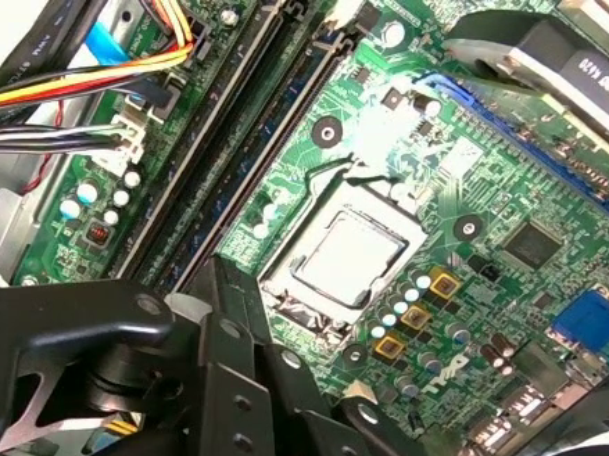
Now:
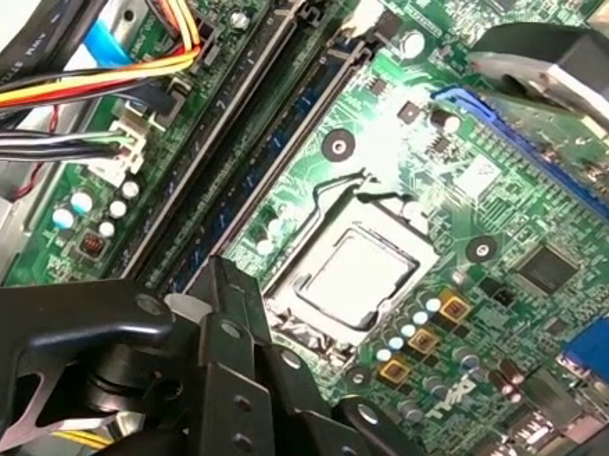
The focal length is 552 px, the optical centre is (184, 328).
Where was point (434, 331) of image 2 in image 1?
[426, 308]
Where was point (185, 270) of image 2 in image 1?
[185, 255]
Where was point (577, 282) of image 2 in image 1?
[562, 256]
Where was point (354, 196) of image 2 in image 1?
[344, 180]
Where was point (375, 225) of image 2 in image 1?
[365, 207]
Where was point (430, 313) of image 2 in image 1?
[421, 291]
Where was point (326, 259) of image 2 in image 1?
[320, 241]
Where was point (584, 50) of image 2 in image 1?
[542, 33]
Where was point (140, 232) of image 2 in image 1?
[143, 219]
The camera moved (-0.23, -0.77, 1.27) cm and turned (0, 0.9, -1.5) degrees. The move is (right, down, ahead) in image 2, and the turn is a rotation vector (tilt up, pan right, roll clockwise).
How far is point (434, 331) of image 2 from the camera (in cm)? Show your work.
Match in image 1: (426, 308)
Lens distortion: small
Without the rotation = (426, 308) rotated by (0, -0.9, 1.5) degrees = (416, 314)
Disparity in x = 416 - 434 = -18 px
Pixels from centre = 416 - 184 = 232 px
Depth = (focal length · move right - pixels from centre · move ahead) / disparity = (552 · (-0.23) - 232 · 1.27) / (-18) = (-126.96 - 294.64) / (-18) = -421.6 / (-18) = 23.4 cm
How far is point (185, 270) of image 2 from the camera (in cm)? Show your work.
Match in image 1: (185, 255)
Lens distortion: small
Without the rotation = (185, 255) rotated by (0, -0.9, 1.5) degrees = (178, 255)
Disparity in y = 255 - 270 = -15 px
Pixels from centre = 255 - 328 = -73 px
Depth = (focal length · move down - pixels from centre · move ahead) / disparity = (552 · (-0.77) - (-73) · 1.27) / (-15) = (-425.04 - (-92.71)) / (-15) = -332.33 / (-15) = 22.2 cm
